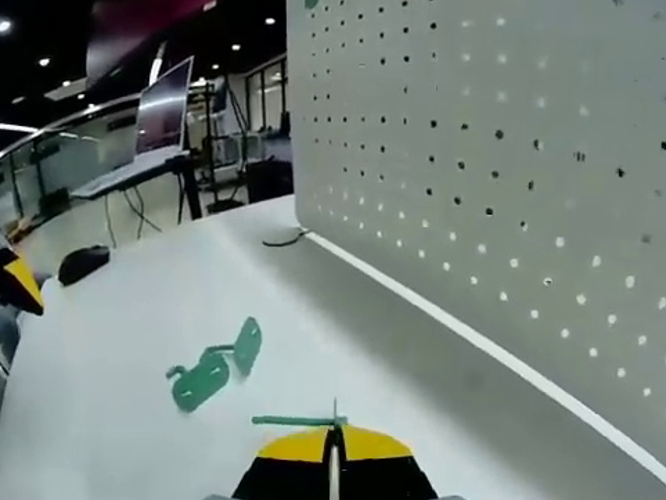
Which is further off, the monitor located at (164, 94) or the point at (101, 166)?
the point at (101, 166)
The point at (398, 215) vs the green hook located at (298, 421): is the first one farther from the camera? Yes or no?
yes
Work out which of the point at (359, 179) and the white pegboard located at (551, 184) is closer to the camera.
the white pegboard located at (551, 184)
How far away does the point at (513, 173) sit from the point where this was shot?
5.8 in
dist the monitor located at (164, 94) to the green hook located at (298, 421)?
31.9 in
